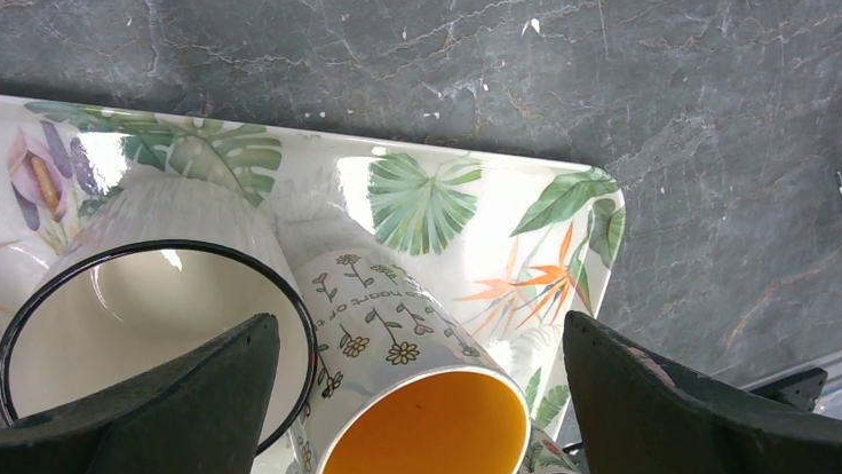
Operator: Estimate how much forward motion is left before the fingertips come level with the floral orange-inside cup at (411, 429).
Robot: 0.3in.
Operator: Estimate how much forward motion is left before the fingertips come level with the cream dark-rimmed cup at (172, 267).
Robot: 2.4in.
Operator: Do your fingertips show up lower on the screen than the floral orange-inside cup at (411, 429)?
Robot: No.
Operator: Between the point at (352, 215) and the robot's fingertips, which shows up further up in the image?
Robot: The point at (352, 215).
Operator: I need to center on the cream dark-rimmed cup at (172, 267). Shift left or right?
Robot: Left.
